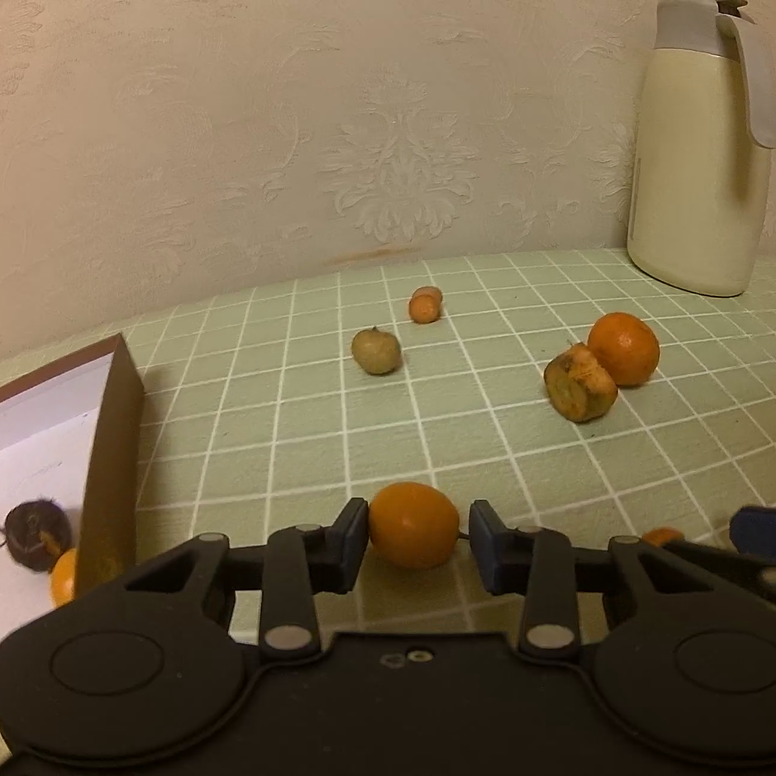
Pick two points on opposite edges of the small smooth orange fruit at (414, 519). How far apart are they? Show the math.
Physical size ≈ 3.0 cm
Opposite edges: (414, 482), (414, 570)
Apparent size = 570 - 482 = 88 px
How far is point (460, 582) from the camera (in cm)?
15.4
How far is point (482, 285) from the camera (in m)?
0.34
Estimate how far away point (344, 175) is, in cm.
34.8
